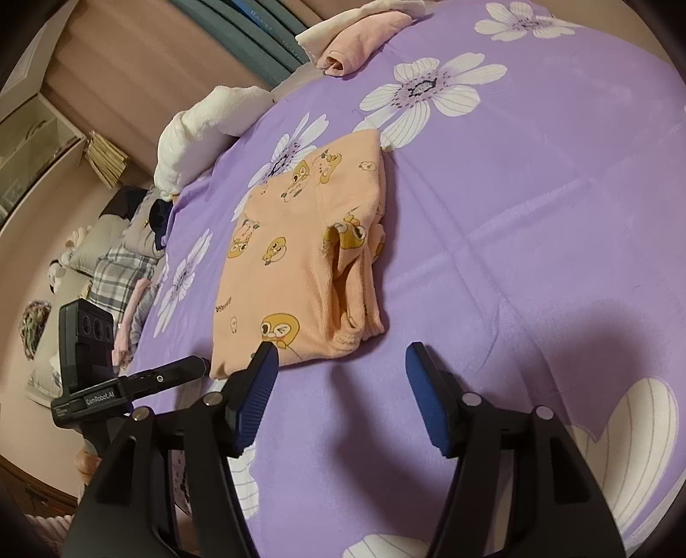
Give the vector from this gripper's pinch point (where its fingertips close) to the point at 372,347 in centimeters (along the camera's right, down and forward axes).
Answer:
(1.4, -0.1, 0.9)

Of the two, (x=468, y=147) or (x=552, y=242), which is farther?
(x=468, y=147)

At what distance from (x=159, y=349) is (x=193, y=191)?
19.34 inches

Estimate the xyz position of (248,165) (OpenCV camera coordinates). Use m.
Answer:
(-0.230, -0.282, 0.568)

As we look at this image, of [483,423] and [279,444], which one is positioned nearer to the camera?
[483,423]

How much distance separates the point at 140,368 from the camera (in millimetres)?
463

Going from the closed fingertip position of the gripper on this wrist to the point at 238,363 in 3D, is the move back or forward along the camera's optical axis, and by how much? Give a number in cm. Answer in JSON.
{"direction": "forward", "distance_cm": 4.8}

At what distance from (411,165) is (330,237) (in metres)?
0.113

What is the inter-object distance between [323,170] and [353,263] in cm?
11.8

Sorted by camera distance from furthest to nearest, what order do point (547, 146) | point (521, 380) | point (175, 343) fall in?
point (175, 343), point (547, 146), point (521, 380)

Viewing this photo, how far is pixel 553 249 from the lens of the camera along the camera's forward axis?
97 mm

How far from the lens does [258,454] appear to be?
144 mm

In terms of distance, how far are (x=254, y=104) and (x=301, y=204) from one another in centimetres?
51.5

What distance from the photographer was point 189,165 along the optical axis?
60.8 cm

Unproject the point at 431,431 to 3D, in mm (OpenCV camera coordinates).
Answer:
(30, 52, 77)

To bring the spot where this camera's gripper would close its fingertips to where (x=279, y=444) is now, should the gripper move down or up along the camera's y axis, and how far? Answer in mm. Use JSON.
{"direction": "down", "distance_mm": 67}

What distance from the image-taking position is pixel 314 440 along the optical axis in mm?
129

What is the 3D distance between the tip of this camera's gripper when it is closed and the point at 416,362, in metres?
0.041

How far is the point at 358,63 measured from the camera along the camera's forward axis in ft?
1.252

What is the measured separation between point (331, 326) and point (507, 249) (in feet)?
0.328

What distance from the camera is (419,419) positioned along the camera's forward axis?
10.3 centimetres

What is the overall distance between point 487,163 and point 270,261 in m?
0.173

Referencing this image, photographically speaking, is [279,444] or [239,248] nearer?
[279,444]

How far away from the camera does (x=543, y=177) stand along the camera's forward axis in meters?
0.115

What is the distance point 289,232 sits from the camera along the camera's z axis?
19.9 centimetres

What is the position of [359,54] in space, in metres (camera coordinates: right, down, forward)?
(0.031, -0.435, 0.366)

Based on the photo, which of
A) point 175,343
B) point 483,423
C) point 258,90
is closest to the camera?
point 483,423
